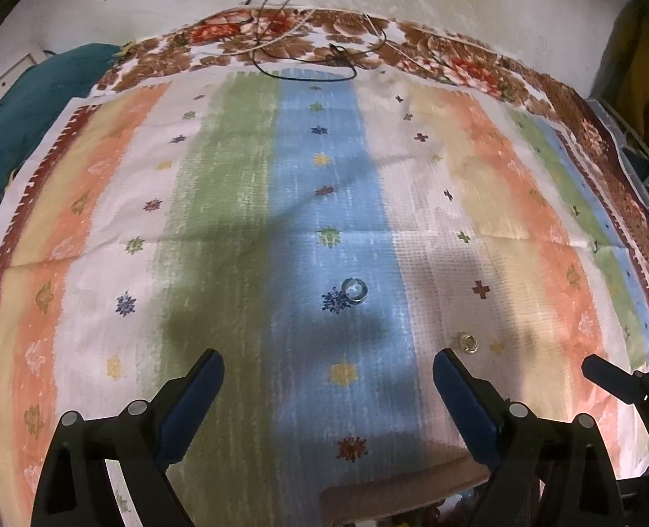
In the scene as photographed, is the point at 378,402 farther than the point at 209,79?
No

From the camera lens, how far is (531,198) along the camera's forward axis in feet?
1.059

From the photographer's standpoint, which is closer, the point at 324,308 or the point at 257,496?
the point at 257,496

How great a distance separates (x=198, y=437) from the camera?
0.155 m

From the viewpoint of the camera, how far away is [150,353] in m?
0.181

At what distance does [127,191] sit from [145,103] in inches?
9.75

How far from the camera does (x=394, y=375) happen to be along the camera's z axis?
0.641ft

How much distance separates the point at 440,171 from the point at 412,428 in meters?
0.288

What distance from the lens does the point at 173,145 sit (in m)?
0.302

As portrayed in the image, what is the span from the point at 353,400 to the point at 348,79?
1.639 ft

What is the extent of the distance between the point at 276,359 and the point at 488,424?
0.159 metres

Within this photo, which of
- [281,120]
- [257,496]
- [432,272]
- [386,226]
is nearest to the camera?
[257,496]

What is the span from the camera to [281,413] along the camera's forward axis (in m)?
0.174

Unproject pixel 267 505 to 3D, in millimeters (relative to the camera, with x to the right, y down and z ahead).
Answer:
(-41, 167, 135)

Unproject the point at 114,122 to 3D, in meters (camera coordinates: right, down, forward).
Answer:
(-0.369, -0.254, 0.336)

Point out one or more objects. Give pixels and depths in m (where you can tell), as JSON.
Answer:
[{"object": "silver ring", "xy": [353, 290]}, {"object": "woven striped cloth", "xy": [242, 215], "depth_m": 0.255}, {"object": "floral sheet", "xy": [467, 67], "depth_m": 0.526}]

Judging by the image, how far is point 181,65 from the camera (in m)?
0.432

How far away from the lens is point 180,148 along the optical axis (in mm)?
299
